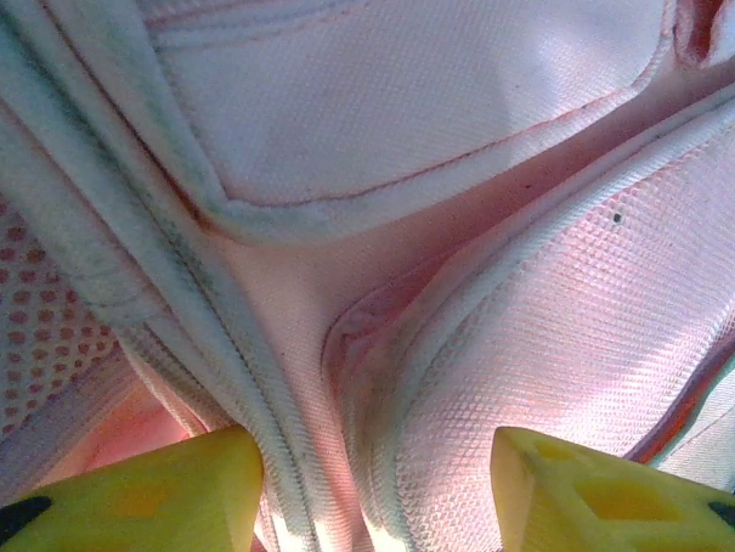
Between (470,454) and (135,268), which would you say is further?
(470,454)

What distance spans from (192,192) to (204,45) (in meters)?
0.020

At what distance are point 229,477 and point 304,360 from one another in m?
0.024

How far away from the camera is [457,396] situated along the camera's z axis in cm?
9.3

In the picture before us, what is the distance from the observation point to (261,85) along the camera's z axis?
0.226 ft

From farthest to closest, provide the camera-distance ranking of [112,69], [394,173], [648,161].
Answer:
[648,161]
[394,173]
[112,69]

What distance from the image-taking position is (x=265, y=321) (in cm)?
8.3

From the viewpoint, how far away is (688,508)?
60 millimetres

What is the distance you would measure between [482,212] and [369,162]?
0.032 metres

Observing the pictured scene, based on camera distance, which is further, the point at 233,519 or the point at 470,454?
the point at 470,454

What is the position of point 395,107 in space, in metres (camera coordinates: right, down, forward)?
(0.005, -0.028, 0.078)

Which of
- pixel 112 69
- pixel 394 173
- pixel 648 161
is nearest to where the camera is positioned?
pixel 112 69

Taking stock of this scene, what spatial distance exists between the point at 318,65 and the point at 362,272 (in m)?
0.038

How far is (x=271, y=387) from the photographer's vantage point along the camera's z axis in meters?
0.084

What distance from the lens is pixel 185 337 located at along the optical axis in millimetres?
78

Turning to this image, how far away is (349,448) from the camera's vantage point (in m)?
0.098

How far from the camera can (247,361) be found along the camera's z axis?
8.1 centimetres

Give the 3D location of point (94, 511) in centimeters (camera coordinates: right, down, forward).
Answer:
(-3.6, 3.1, 6.2)

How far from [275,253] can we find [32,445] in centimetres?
5.5

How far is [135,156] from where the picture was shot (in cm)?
6.6

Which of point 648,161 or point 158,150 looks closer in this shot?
point 158,150

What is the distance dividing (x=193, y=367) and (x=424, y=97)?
6.0 cm

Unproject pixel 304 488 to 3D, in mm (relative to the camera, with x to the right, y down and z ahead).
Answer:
(-13, 42, 93)
